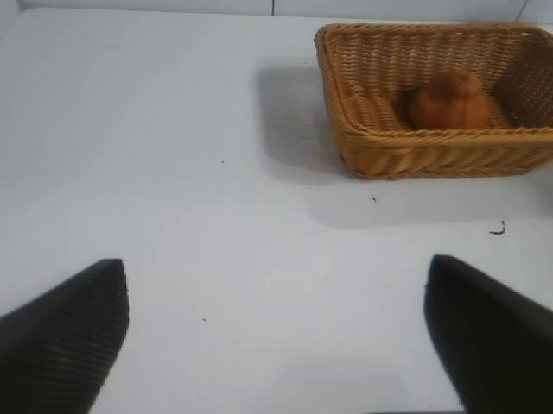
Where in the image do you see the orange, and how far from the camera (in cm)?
[450,101], 46.8 cm

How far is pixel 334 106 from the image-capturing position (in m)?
0.43

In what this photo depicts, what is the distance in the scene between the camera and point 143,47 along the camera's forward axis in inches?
23.88

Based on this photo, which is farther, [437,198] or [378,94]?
[378,94]

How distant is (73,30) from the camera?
2.038ft

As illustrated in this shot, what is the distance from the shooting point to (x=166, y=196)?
1.472 feet

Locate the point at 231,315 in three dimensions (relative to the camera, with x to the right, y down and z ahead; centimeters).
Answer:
(-4.3, 10.1, 37.6)

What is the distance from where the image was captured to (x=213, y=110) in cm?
53.6

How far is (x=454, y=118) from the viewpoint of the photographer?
1.538ft

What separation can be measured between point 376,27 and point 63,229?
39.4 cm

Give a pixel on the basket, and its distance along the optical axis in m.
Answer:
[433, 154], 0.430 m

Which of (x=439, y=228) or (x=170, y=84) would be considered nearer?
(x=439, y=228)

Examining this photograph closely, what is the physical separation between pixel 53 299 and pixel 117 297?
0.02m

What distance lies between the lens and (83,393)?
0.10 meters

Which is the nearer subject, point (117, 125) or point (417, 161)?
point (417, 161)

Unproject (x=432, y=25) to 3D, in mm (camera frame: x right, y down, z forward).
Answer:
(174, -198, 521)

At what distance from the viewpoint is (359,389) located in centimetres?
34.5

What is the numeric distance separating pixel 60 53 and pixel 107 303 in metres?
0.58

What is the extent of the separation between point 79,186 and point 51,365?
398 millimetres
